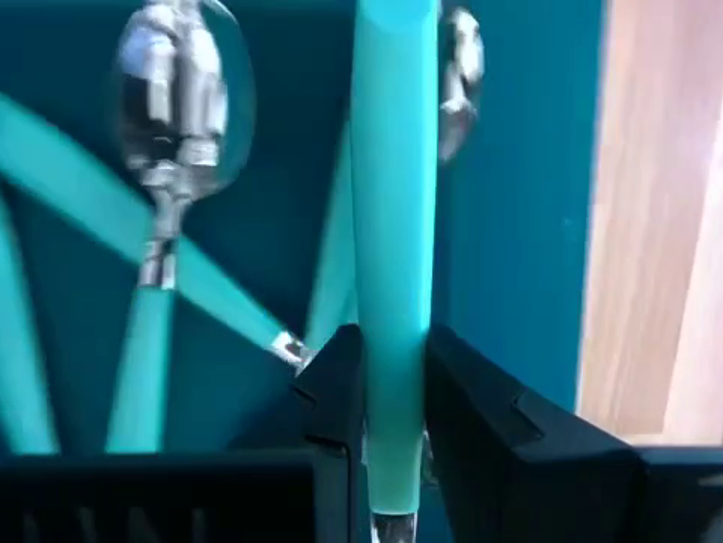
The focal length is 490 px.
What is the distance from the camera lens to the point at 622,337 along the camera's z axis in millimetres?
213

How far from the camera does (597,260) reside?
201 mm

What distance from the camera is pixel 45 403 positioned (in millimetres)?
171

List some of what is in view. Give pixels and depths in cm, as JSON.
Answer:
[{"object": "teal tray", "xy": [526, 180], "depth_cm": 18.4}, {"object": "teal handle", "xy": [395, 180], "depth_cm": 8.5}]

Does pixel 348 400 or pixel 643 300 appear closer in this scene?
pixel 348 400

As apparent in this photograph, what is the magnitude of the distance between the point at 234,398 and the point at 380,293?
4.46 inches

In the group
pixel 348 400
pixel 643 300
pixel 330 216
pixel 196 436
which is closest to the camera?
pixel 348 400

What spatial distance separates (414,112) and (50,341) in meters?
0.157

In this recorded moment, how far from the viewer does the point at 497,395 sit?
0.242 ft

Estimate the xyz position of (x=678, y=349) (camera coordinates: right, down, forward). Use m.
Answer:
(0.142, 0.035, 0.219)

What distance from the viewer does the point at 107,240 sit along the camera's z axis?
0.151 m

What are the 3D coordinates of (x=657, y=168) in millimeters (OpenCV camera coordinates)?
(119, -41, 196)

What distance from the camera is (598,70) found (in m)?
0.181

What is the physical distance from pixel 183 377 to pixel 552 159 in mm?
159

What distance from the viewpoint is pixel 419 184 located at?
3.40 inches

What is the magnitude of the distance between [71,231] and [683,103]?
9.12 inches

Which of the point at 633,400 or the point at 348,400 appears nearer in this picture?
the point at 348,400

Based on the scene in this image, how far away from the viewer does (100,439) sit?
180mm
